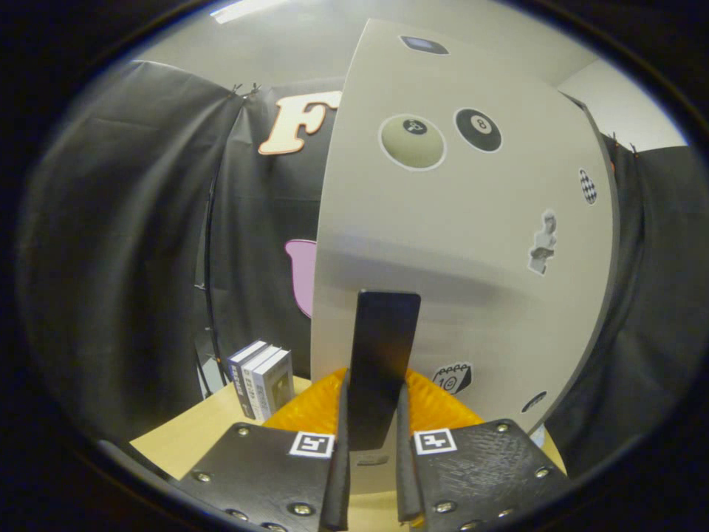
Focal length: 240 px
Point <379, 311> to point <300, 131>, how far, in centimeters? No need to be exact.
About 89 cm, straight-line.
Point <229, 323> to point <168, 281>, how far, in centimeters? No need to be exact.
About 30 cm, straight-line.
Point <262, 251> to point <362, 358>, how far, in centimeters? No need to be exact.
About 74 cm, straight-line.
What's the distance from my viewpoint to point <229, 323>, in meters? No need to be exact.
It's roughly 0.81 m from the lens.
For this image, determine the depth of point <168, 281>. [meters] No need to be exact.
About 0.66 m.
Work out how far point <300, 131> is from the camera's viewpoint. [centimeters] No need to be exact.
The camera is 74 cm from point <300, 131>.
